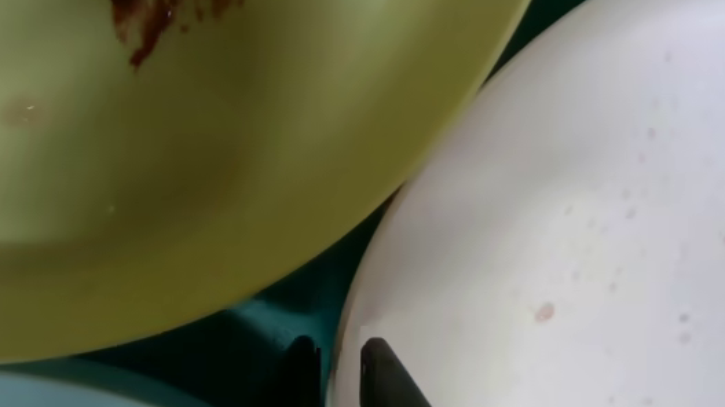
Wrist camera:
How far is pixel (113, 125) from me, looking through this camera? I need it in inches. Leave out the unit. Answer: 3.1
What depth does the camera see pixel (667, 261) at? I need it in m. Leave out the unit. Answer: 0.117
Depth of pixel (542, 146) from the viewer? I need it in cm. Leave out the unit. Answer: 9.8
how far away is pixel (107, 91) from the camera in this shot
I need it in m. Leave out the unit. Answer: 0.077
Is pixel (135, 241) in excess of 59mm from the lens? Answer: Yes
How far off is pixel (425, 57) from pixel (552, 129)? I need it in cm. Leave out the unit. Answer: 3.8
